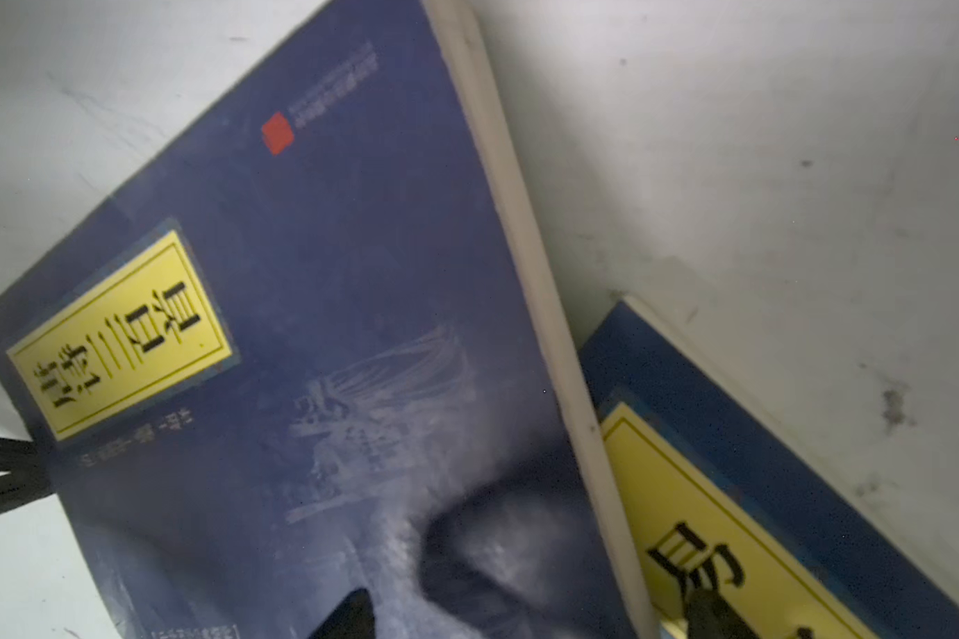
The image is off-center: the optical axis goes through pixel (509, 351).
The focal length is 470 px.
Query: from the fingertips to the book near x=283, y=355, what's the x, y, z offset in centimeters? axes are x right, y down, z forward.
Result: -5.3, -4.9, 0.8
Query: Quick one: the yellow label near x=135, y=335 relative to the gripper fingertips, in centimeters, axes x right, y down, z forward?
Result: -10.2, -5.4, 2.7
